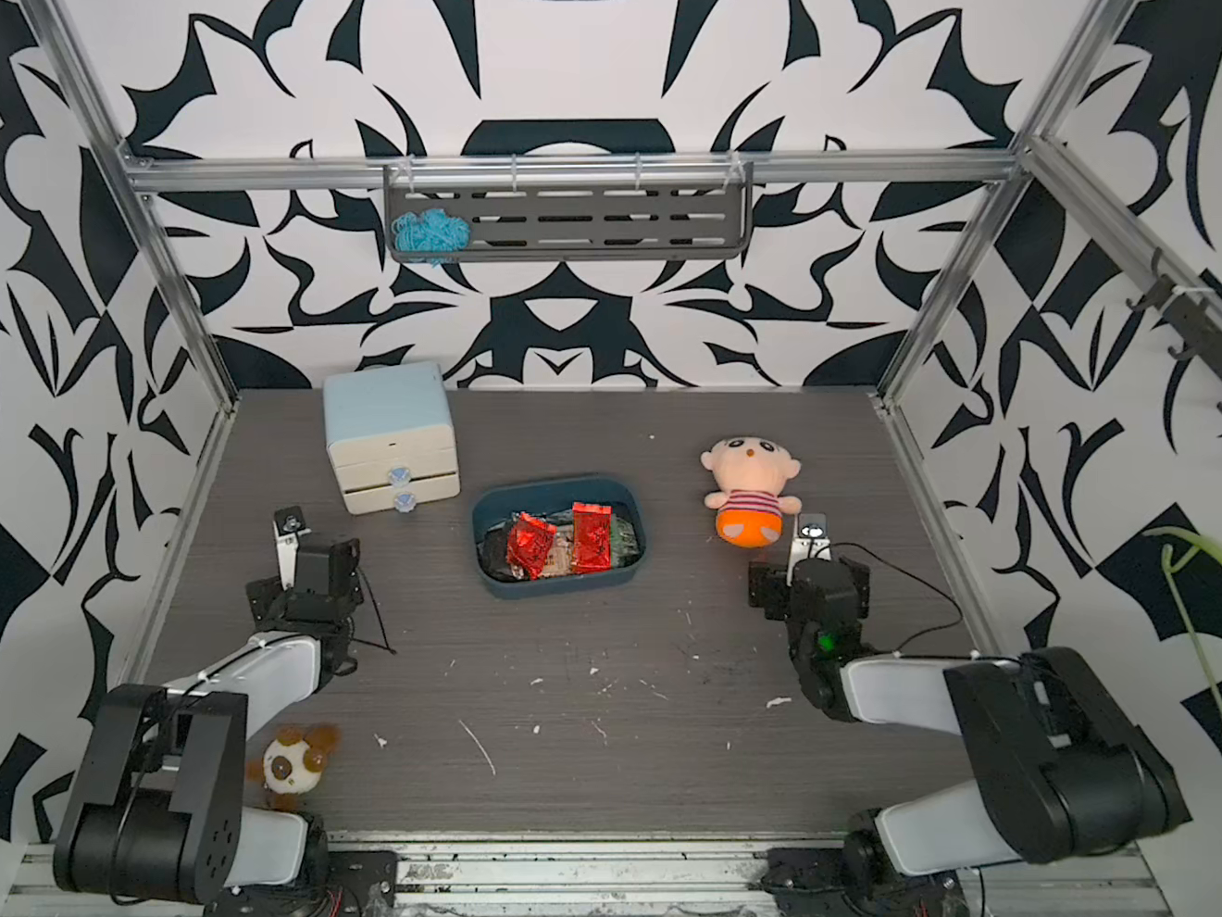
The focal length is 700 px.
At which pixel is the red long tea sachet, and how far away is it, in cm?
(592, 524), 99.3 cm
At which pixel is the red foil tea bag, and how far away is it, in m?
(530, 541), 0.946 m
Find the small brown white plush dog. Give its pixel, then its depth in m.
(292, 766), 0.802 m
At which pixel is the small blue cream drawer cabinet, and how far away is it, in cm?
(389, 435), 96.7 cm
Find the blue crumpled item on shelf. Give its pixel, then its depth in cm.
(434, 232), 92.0 cm
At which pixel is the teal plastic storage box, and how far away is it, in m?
(494, 503), 1.012 m
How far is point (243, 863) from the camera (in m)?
0.54
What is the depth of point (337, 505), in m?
1.04
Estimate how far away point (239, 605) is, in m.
0.82
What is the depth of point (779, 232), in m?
1.03
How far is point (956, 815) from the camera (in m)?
0.55
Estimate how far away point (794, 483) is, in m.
1.04
